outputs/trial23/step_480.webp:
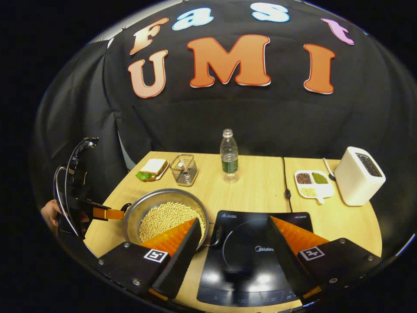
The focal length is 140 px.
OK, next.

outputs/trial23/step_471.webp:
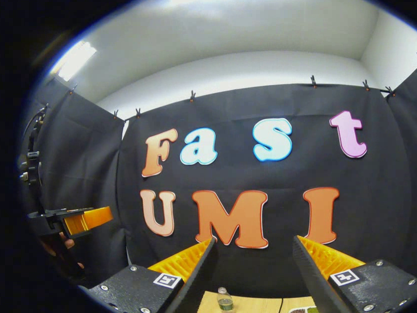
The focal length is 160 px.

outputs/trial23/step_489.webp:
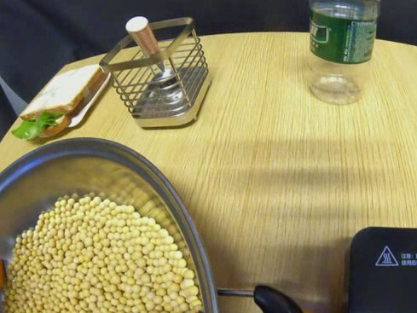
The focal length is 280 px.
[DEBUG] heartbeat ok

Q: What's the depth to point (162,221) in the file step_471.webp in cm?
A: 56.7 cm.
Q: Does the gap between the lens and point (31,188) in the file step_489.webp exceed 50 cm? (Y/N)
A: N.
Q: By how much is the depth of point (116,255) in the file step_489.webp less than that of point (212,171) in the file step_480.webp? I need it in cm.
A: 42.1 cm.
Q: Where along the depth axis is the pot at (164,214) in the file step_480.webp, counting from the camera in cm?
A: 39.1 cm.
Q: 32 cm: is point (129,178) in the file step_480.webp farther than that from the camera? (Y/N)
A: Y.
